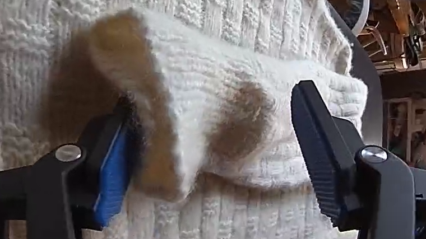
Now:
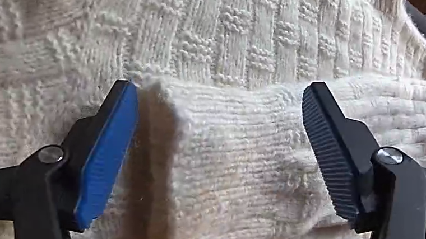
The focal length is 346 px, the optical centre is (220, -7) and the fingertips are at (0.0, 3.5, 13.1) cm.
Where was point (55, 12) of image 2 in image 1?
out of view
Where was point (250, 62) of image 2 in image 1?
[178, 12]
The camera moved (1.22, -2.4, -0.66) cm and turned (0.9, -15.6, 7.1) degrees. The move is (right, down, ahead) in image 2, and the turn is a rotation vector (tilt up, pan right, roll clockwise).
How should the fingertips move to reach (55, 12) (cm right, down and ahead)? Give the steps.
In image 1: out of view, so can't triangulate
Depth by eye ≈ 11.6 cm
Right of the camera ≈ -6.0 cm
Down from the camera ≈ 0.7 cm
Offset = (right, down, depth) - fingertips = (-6.0, 0.7, 11.6) - (0.0, 3.5, 13.1) = (-6.0, -2.8, -1.5) cm
Would closing now pinch that exact spot? no
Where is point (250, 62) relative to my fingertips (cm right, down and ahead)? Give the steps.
In image 1: (178, 12)
Lens distortion: small
Corrected for the turn = (178, 12) rotated by (-0.9, 15.6, -7.1) degrees = (276, 17)
Disparity in y = 17 - 62 = -45 px
Pixels from centre = 17 - (-7) = 24 px
Depth = (focal length × move down - pixels from centre × move ahead) / disparity = (346 × (-2.4) - 24 × (-0.66)) / (-45) = (-830.4 - (-15.84)) / (-45) = -814.56 / (-45) = 18.1 cm
Right of the camera = (x - centre x) × depth / focal length = (250 - 220) × 18.1 / 346 = 1.6 cm
Down from the camera = (y - centre y) × depth / focal length = (62 - (-7)) × 18.1 / 346 = 3.6 cm
Offset = (right, down, depth) - fingertips = (1.6, 3.6, 18.1) - (0.0, 3.5, 13.1) = (1.6, 0.1, 5.0) cm
Would closing now pinch that exact spot? no
